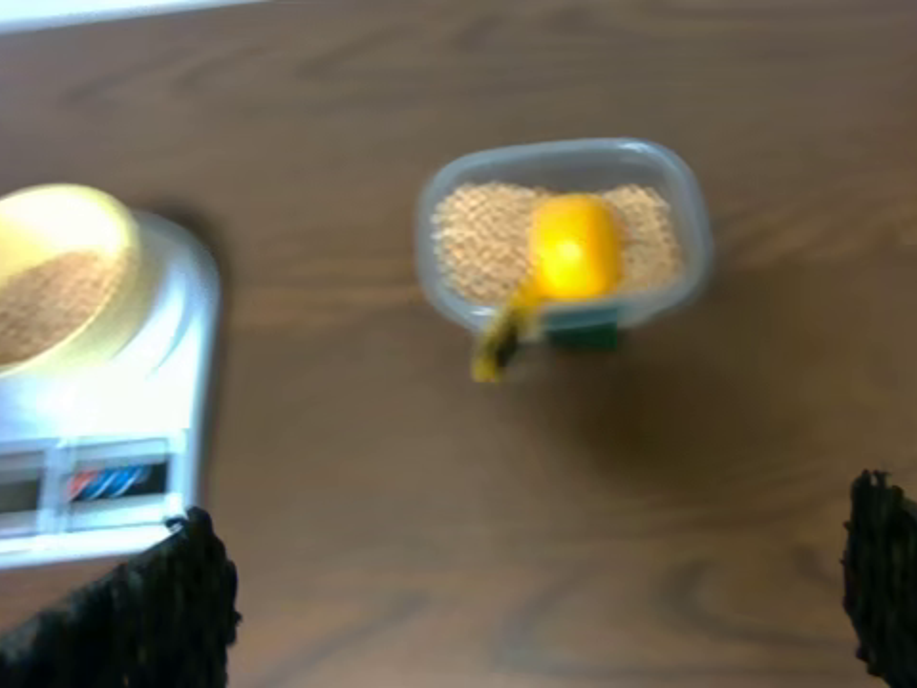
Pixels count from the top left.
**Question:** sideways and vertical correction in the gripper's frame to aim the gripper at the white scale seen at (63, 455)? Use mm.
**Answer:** left 267 mm / down 138 mm

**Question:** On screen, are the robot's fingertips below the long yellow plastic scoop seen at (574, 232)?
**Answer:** yes

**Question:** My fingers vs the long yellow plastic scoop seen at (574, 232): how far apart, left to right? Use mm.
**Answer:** right 27 mm

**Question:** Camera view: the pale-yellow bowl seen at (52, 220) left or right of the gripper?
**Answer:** left

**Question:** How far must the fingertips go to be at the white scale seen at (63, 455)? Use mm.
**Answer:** 375 mm

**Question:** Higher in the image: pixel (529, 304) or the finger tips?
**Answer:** pixel (529, 304)

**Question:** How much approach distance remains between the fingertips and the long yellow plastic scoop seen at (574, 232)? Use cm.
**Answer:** 25.4 cm

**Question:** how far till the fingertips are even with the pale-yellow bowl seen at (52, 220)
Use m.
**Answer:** 0.295 m

